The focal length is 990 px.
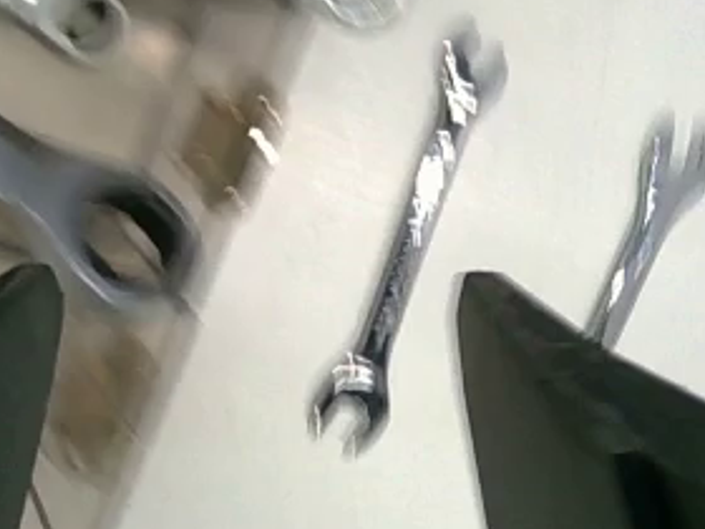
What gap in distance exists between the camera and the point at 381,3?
22.8 cm

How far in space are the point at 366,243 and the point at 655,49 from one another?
14.0 cm

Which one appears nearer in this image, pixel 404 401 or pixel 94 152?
pixel 94 152

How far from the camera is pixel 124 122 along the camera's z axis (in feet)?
0.925

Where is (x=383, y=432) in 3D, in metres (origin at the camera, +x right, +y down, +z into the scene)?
(0.011, 0.059, 0.361)

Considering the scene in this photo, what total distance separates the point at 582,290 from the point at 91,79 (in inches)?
8.26

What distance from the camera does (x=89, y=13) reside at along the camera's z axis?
0.266 m

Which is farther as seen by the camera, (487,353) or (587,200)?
(587,200)

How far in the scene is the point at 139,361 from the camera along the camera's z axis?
0.848ft

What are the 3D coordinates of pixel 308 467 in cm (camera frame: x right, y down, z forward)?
(-1.6, 7.0, 34.9)

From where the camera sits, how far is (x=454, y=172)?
1.136ft

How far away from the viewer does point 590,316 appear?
1.280 ft

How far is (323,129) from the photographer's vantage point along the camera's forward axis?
0.317 meters

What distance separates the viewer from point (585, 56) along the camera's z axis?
1.185ft

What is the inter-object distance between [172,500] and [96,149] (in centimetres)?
12.0

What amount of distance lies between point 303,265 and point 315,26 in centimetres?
7.8

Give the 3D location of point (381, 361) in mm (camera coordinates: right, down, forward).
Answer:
(10, 33, 352)

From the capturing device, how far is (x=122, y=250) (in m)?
0.234

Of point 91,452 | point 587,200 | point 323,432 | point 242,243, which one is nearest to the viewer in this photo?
point 91,452

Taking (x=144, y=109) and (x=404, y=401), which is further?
(x=404, y=401)

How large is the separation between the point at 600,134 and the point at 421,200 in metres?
0.081

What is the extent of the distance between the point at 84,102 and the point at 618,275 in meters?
0.224

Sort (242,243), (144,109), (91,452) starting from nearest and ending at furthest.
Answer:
(91,452) < (144,109) < (242,243)
